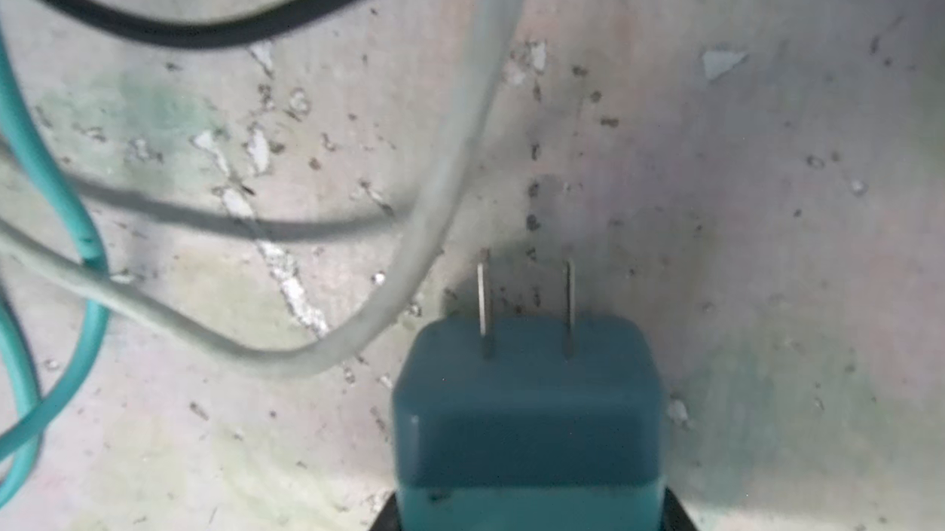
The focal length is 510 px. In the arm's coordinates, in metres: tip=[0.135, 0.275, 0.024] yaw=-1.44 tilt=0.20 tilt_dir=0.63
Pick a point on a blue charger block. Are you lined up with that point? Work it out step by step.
Blue charger block: pixel (525, 412)
Going straight down, the gripper lands at: (523, 509)
Error right in the picture: about 0.002 m
Error up in the picture: about 0.031 m
Picture right, in the arm's axes = (cos(yaw), sin(yaw)) = (cos(-1.44), sin(-1.44)) = (0.130, -0.991)
Picture up, in the arm's axes = (-sin(yaw), cos(yaw)) = (0.991, 0.130)
Move = error right * picture right + error up * picture up = 0.002 * (0.130, -0.991) + 0.031 * (0.991, 0.130) = (0.031, 0.002) m
Target = tip + move = (0.135, 0.275) + (0.031, 0.002) = (0.166, 0.277) m
Length of the move = sqrt(0.031^2 + 0.002^2) = 0.031 m
Lined up (within 0.02 m)? 0.031 >= 0.02, so no
